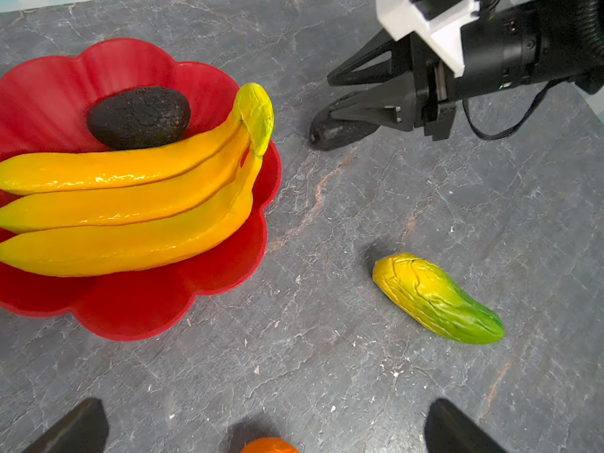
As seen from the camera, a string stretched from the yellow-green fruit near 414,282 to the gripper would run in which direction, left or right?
left
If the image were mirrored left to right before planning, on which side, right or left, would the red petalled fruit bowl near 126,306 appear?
right
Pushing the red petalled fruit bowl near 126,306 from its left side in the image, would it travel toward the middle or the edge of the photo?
the middle
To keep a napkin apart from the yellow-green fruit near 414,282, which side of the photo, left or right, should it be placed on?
left
